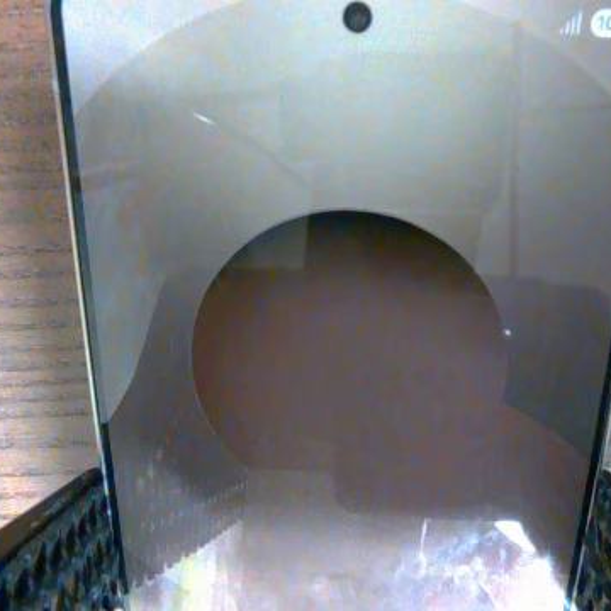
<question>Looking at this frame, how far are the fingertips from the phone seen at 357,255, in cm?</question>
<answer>4.5</answer>
